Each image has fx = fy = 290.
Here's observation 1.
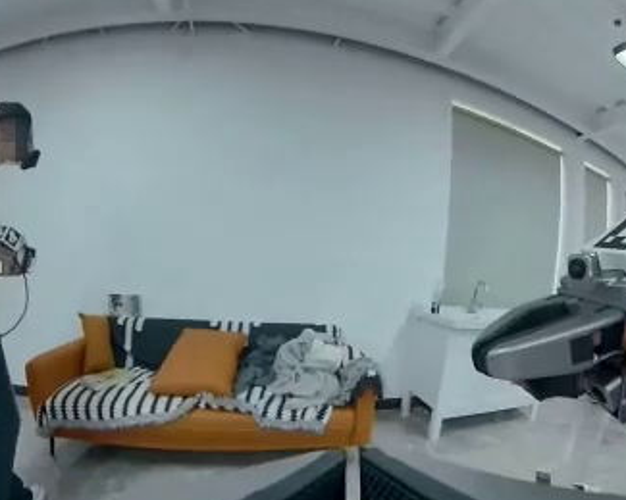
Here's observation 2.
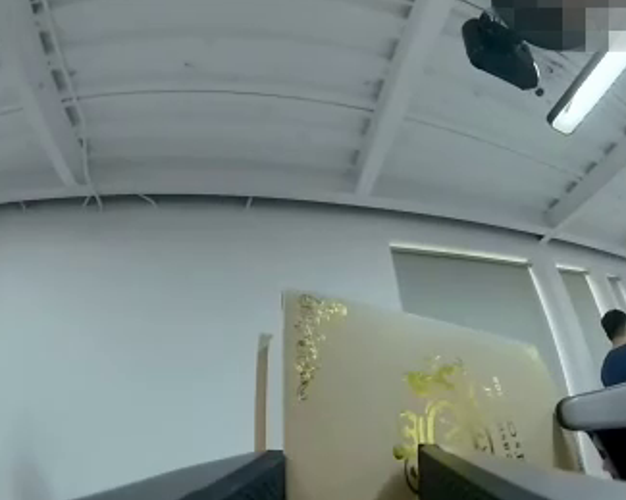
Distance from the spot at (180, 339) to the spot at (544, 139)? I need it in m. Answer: 2.60
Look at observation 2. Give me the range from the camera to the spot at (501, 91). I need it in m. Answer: 1.42
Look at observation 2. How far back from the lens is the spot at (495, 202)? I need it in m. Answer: 2.14
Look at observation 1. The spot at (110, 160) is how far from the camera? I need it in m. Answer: 1.75
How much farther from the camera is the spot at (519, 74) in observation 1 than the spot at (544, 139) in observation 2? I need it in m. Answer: 0.34
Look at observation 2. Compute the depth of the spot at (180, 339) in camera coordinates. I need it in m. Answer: 1.41
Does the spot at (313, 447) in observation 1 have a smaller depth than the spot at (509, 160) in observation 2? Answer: yep
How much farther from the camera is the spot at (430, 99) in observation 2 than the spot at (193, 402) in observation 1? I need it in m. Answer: 0.38
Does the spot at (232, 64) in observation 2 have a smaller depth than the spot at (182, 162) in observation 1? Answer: yep
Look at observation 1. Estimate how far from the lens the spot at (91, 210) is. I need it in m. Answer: 1.72
